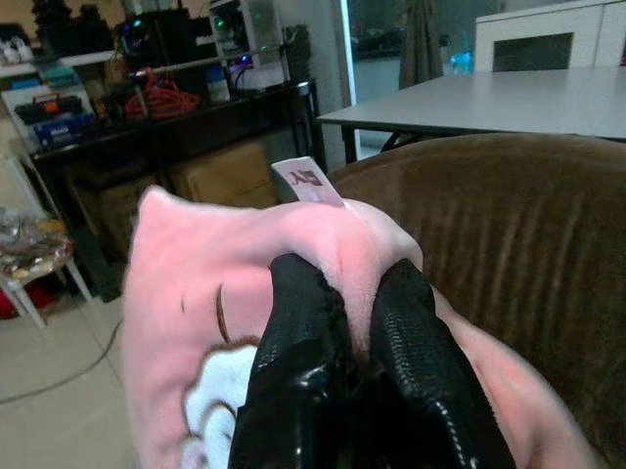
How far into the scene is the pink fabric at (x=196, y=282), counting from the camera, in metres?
0.132 m

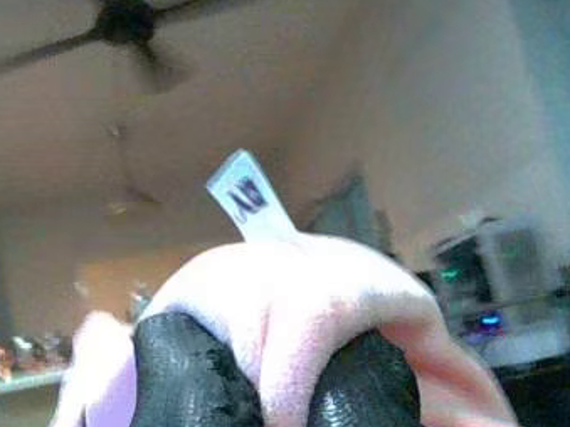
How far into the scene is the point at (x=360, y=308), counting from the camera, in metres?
0.083 m

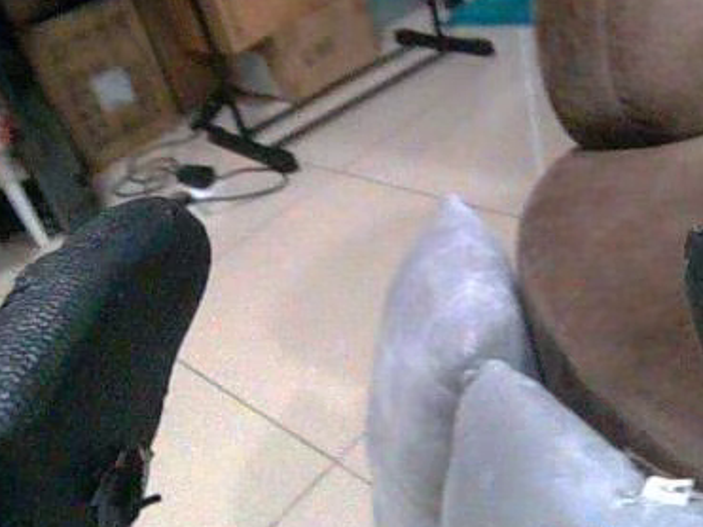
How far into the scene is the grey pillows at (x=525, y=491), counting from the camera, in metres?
0.484 m

